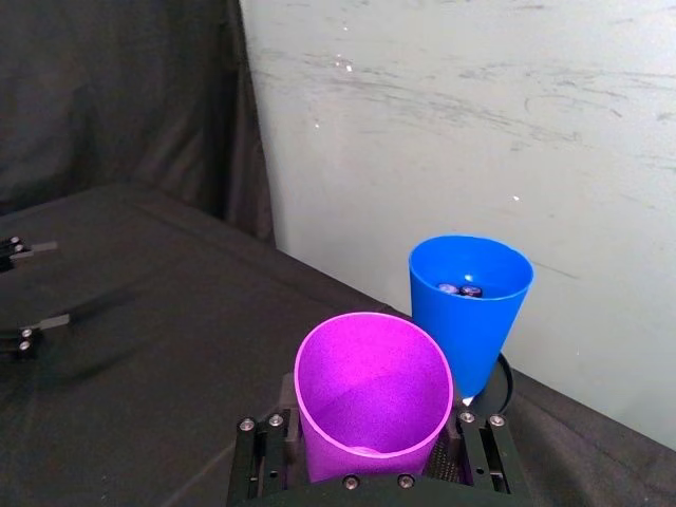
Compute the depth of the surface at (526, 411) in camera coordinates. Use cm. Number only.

34.3

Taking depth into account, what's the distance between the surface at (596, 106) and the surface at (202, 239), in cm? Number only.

52.6

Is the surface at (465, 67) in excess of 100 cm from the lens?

no

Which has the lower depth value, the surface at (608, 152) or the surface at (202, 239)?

surface at (608, 152)

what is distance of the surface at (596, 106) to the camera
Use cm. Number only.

47.6

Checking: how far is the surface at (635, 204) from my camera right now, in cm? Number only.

48.9

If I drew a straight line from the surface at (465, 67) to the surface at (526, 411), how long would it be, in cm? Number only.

44.4

